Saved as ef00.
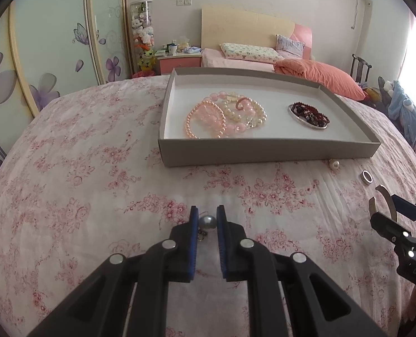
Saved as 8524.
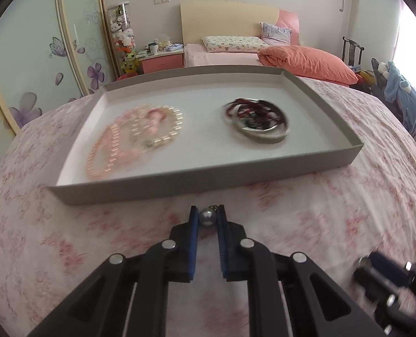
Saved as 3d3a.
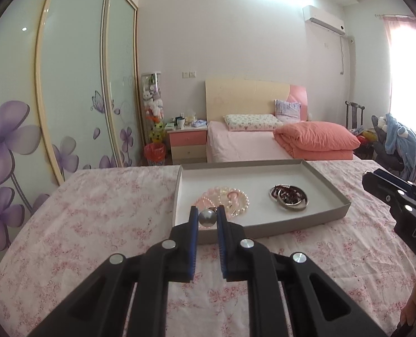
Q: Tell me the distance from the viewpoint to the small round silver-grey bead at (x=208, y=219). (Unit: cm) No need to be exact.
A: About 12 cm.
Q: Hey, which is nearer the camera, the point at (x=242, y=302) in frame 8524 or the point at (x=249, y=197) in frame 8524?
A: the point at (x=242, y=302) in frame 8524
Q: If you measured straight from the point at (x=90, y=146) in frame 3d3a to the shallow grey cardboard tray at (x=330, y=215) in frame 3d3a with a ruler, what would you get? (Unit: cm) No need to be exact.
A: Roughly 139 cm in a straight line.
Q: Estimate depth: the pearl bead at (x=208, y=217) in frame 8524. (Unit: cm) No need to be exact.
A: About 12 cm from the camera.
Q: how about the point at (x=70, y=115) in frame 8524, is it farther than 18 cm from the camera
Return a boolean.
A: True
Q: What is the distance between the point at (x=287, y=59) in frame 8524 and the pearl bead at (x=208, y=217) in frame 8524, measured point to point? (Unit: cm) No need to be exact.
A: That's roughly 113 cm.
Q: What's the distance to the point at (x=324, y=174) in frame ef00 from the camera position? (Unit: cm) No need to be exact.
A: 17 cm.
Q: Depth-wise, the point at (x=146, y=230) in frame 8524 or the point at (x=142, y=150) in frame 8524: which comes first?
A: The point at (x=146, y=230) in frame 8524, it seems.
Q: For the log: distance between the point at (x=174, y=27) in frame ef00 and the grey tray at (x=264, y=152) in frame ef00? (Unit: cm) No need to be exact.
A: approx 218 cm
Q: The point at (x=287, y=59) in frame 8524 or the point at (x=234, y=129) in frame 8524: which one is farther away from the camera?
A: The point at (x=287, y=59) in frame 8524 lies farther out.
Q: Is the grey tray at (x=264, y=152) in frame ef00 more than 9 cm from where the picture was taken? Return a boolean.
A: True
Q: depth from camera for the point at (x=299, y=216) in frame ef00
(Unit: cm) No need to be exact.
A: The depth is 13 cm.
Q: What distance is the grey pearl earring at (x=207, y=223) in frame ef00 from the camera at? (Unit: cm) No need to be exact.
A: Approximately 12 cm.
